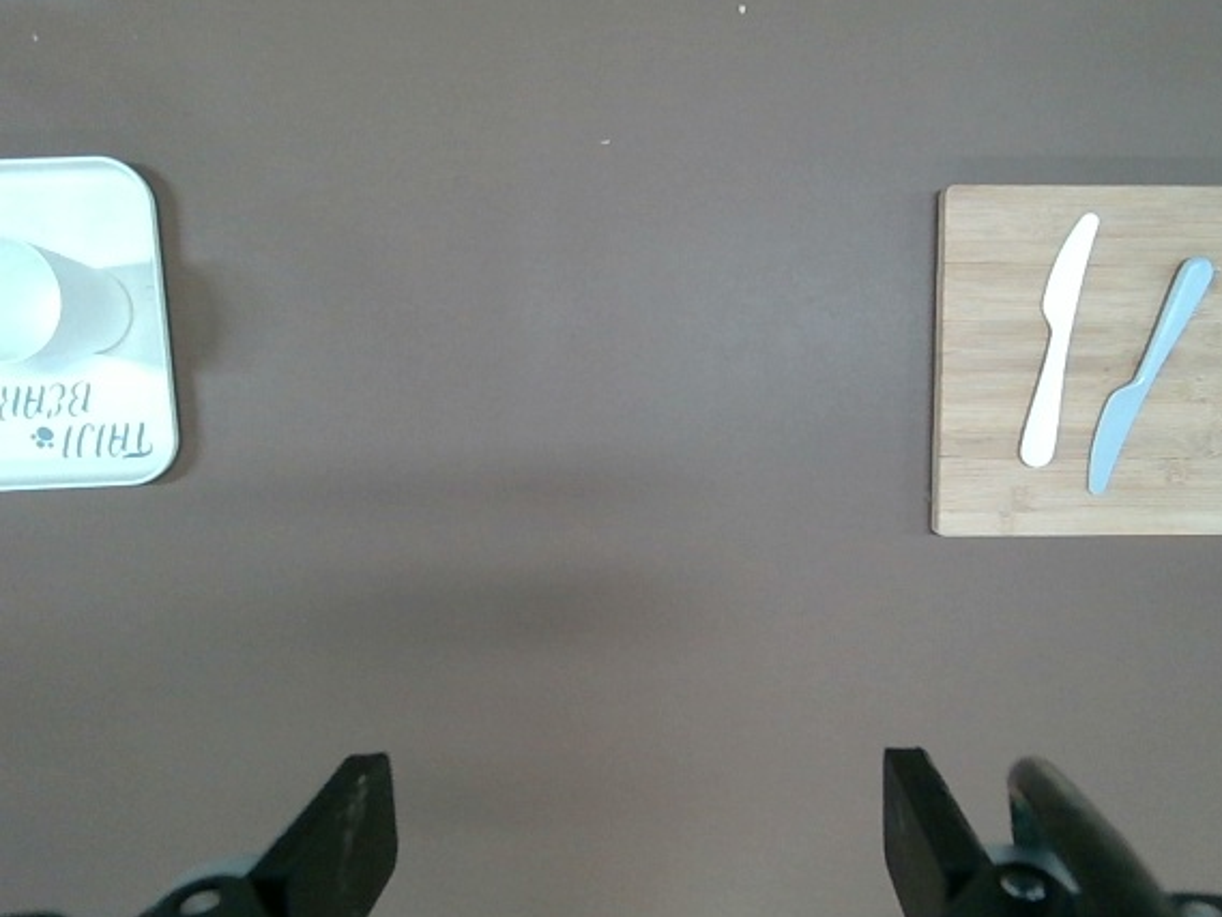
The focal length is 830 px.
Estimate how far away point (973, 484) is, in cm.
57.5
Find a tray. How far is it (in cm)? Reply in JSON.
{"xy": [89, 428], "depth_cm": 56.8}
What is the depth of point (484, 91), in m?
0.554
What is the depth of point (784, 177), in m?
0.563
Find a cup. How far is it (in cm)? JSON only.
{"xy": [44, 295], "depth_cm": 51.2}
